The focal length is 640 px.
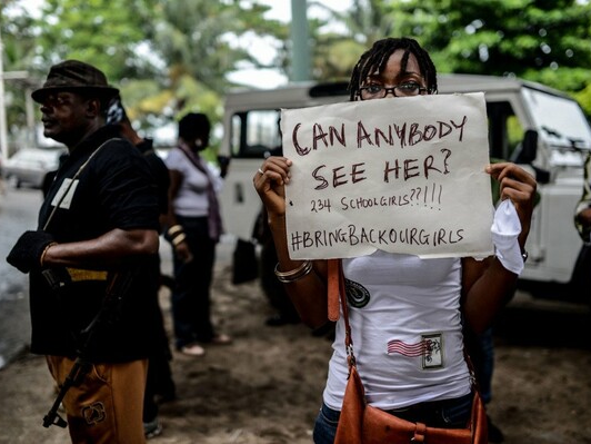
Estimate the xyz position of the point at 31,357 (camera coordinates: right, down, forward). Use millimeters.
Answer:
(-2052, 1054, 4964)

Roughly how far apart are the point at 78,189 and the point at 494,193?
5.68 ft

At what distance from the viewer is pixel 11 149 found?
2243 cm

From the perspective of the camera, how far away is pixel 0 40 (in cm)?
872

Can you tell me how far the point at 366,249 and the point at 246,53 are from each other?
1129 inches

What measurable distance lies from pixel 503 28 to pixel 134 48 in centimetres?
1907

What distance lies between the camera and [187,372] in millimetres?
4686

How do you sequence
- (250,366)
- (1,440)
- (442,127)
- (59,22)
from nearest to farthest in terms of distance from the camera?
(442,127), (1,440), (250,366), (59,22)

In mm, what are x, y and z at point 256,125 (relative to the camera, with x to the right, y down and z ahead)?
(-407, -996, 6609)

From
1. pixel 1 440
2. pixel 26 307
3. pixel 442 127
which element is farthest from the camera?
pixel 26 307

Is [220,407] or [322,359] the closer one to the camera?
[220,407]

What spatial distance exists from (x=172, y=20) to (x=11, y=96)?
737 inches

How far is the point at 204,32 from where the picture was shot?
91.1ft

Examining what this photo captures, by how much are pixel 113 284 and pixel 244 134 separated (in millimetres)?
4605

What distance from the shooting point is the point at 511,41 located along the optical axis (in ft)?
44.5

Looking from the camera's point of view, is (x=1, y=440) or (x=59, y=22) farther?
(x=59, y=22)

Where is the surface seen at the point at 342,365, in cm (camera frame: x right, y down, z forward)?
(13, 38, 171)

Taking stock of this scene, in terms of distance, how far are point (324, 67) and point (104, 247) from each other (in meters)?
26.6

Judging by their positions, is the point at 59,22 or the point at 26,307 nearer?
the point at 26,307

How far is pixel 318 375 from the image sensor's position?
4.66 meters

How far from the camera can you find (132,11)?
27.9 metres

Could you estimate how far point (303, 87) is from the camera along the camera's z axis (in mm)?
6130

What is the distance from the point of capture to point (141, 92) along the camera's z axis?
26440 mm
